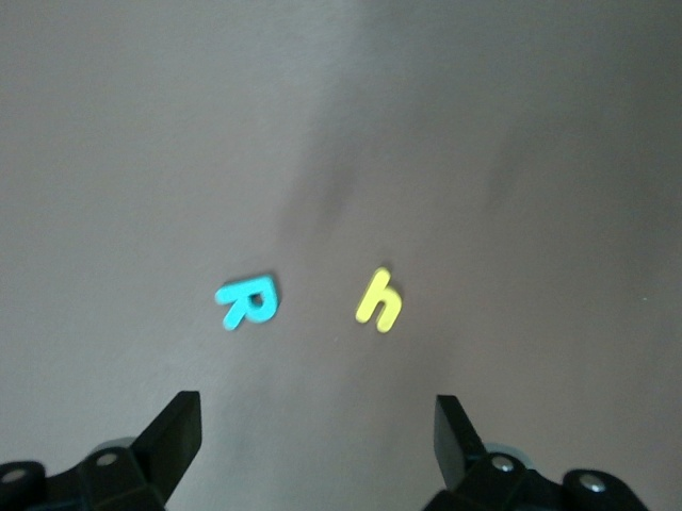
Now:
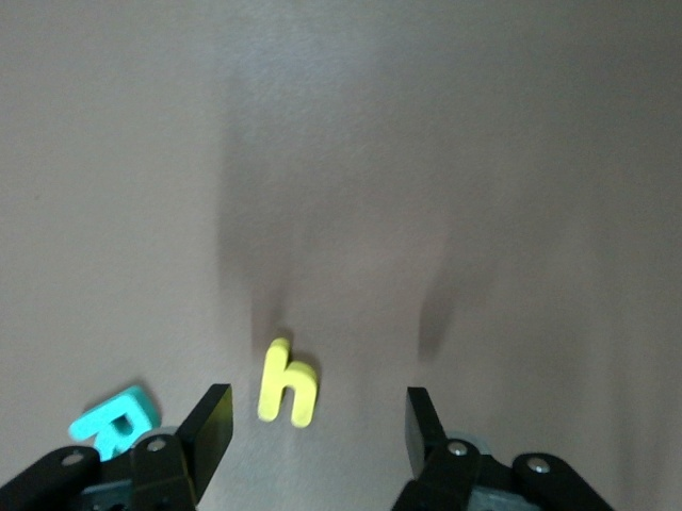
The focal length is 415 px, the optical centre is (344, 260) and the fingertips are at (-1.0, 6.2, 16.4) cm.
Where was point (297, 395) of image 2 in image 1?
[386, 308]
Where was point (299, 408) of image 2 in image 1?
[385, 318]
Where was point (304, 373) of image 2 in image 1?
[395, 295]
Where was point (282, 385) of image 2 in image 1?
[379, 299]
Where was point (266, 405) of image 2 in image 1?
[364, 310]
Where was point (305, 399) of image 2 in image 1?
[391, 313]
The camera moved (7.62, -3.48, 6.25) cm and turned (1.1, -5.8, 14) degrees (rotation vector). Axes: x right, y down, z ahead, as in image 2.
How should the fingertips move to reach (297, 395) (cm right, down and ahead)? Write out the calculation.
Match in image 1: (386, 308)
Lens distortion: small
Without the rotation = (386, 308) rotated by (-1.1, 5.8, -14) degrees = (440, 300)
Shift in x = 440 - 297 = 143 px
Pixels from centre = 440 - 344 = 96 px
Depth = (focal length * move right - pixels from centre * move ahead) / shift = (415 * 7.62 - 96 * 6.25) / 143 = (3162.3 - 600) / 143 = 2562.3 / 143 = 17.9 cm
Right of the camera = (x - centre x) * depth / focal length = (297 - 344) * 17.9 / 415 = -2.0 cm
Down from the camera = (y - centre y) * depth / focal length = (395 - 260) * 17.9 / 415 = 5.8 cm
Offset = (right, down, depth) - fingertips = (-2.0, 5.8, 17.9) - (-1.0, 6.2, 16.4) = (-1.0, -0.4, 1.5) cm
Is that point where the fingertips would close? maybe
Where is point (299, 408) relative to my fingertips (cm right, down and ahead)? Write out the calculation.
Match in image 1: (385, 318)
Lens distortion: small
Without the rotation = (385, 318) rotated by (-1.1, 5.8, -14) degrees = (442, 310)
Shift in x = 442 - 299 = 143 px
Pixels from centre = 442 - 344 = 98 px
Depth = (focal length * move right - pixels from centre * move ahead) / shift = (415 * 7.62 - 98 * 6.25) / 143 = (3162.3 - 612.5) / 143 = 2549.8 / 143 = 17.8 cm
Right of the camera = (x - centre x) * depth / focal length = (299 - 344) * 17.8 / 415 = -1.9 cm
Down from the camera = (y - centre y) * depth / focal length = (408 - 260) * 17.8 / 415 = 6.3 cm
Offset = (right, down, depth) - fingertips = (-1.9, 6.3, 17.8) - (-1.0, 6.2, 16.4) = (-0.9, 0.1, 1.4) cm
Is that point where the fingertips would close? maybe
